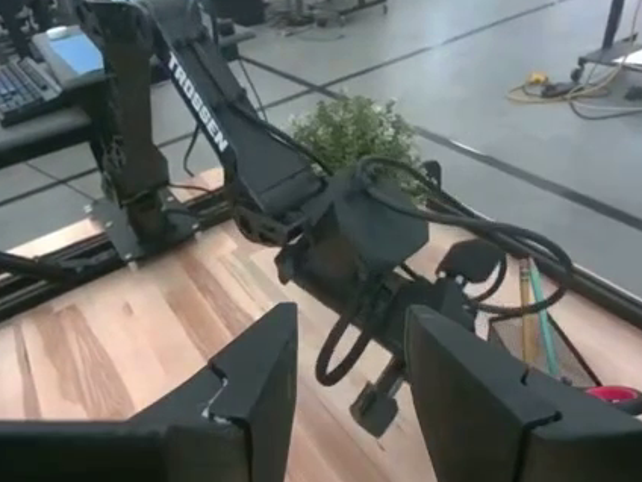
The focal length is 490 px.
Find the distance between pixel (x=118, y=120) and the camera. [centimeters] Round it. 57 cm
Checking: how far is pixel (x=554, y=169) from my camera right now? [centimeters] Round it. 236 cm
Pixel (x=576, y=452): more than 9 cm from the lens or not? no
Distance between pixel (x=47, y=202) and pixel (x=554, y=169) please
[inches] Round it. 103 in
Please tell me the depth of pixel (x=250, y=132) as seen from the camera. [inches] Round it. 16 in
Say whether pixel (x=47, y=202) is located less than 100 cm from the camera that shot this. no
